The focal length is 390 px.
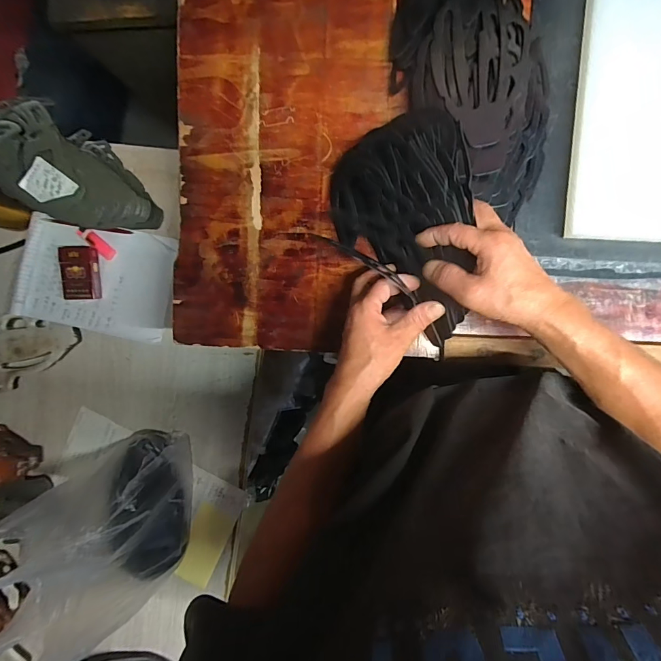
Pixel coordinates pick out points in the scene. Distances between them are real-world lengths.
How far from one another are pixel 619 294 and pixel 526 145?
0.696 feet

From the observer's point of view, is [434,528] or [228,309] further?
[228,309]

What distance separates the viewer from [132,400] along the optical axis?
2.323ft

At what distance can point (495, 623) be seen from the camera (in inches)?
7.29

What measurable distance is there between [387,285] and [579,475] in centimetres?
24.4

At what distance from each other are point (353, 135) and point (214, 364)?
0.433 meters

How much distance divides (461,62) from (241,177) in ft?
0.968

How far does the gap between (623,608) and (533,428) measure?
0.130 meters

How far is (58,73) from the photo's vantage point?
112.3cm

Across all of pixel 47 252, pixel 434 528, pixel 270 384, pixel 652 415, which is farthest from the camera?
pixel 270 384

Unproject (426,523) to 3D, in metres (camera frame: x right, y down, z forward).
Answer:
(0.064, 0.129, 0.258)

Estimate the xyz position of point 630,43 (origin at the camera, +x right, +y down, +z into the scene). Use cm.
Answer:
(33.5, -32.1, 43.3)

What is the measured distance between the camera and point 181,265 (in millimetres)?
530

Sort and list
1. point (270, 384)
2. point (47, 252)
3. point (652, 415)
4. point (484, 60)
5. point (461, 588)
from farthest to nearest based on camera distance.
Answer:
point (270, 384) > point (47, 252) > point (484, 60) > point (652, 415) > point (461, 588)

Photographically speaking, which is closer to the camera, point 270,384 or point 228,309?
point 228,309

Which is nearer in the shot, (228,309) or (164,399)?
(228,309)

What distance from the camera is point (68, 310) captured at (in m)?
0.682

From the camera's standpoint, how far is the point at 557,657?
6.62 inches

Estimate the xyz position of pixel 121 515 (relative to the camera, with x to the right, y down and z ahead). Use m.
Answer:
(-0.298, 0.264, 0.550)

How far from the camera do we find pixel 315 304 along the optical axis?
515 millimetres

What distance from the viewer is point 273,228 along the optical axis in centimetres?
51.4

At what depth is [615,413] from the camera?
0.328 meters

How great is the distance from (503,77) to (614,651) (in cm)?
50.4
